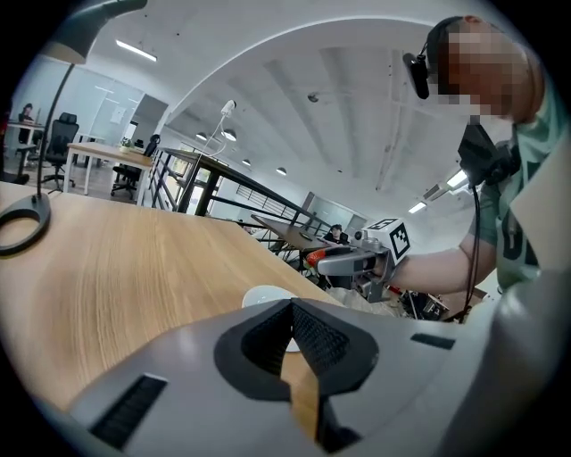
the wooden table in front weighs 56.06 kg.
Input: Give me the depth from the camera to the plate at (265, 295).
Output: about 0.28 metres
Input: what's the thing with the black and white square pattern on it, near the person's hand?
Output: it's a white cube with a printed marker, attached to a hand-held gripper.
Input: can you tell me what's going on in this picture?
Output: a person wearing a headset and a green shirt is using a hand-held gripper beside a wooden table in a bright, open office.
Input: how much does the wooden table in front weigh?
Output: the wooden table weighs 56.06 kg.
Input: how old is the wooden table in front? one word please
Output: unknown
